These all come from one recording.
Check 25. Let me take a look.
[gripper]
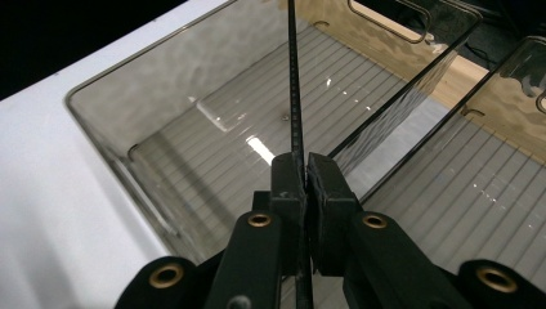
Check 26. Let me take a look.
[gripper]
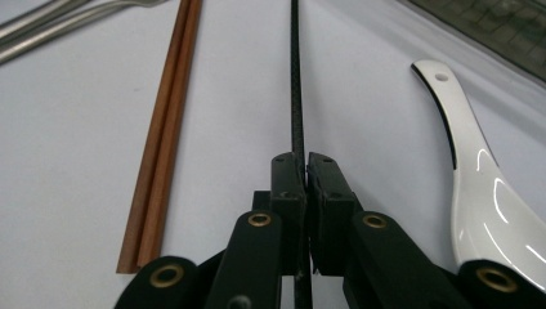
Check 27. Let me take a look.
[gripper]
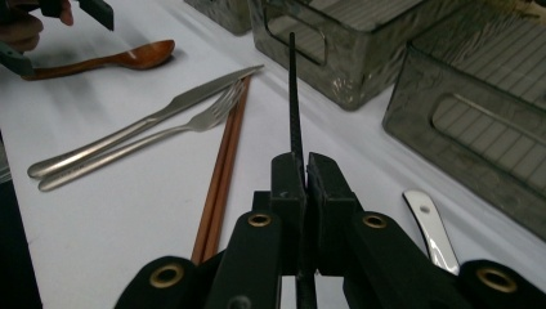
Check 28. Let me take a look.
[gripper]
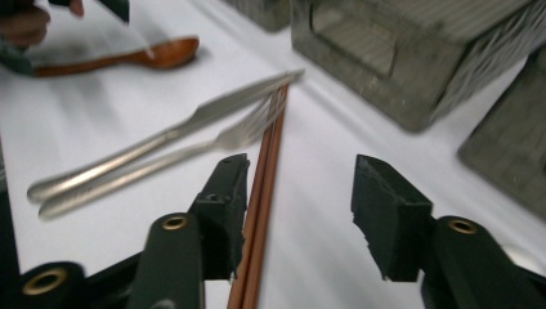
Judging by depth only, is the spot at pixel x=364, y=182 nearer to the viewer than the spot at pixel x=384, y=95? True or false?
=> true
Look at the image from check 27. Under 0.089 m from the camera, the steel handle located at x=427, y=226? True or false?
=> false
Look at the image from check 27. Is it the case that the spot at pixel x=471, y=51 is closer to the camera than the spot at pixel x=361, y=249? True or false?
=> false
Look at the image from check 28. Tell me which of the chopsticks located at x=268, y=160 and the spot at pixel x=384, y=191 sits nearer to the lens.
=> spot at pixel x=384, y=191
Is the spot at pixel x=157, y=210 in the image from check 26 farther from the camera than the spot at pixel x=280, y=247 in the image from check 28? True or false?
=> false
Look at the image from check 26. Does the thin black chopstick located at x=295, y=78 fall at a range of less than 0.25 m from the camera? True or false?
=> true
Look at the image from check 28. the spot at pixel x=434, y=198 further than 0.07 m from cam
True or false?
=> true
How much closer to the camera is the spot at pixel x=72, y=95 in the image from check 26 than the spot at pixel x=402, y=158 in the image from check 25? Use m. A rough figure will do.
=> 0.06
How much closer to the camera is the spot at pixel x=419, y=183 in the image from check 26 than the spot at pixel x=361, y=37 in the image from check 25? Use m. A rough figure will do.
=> 0.16
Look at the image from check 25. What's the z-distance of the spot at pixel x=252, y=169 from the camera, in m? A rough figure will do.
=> 0.23
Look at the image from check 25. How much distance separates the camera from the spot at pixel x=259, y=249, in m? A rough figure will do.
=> 0.06
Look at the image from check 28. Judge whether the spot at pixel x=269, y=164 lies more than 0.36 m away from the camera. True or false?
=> false
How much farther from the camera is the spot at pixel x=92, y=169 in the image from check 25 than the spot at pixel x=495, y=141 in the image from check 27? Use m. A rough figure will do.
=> 0.03
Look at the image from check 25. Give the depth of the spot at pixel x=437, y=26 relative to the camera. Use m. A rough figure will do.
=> 0.23
